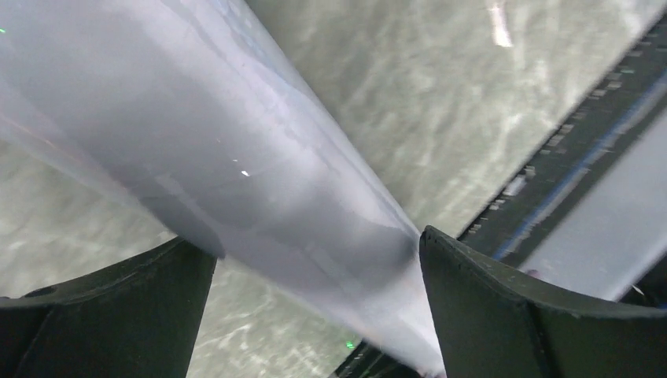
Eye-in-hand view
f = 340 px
The left/right gap between the gripper fingers and the tube at (259, 181) measures 1.8cm left.
